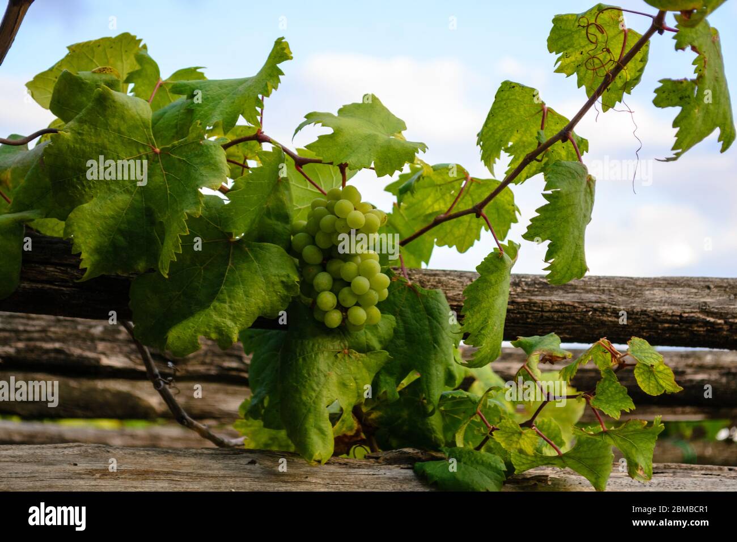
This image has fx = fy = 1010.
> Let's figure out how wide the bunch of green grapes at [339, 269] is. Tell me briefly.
roughly 6 cm
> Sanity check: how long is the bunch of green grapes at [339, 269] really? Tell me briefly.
About 11 cm.
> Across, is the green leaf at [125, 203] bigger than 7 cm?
Yes.
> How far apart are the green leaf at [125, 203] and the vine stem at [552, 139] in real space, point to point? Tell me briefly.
About 33 cm apart.
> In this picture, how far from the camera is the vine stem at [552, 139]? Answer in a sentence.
The camera is 77 cm from the vine stem at [552, 139].
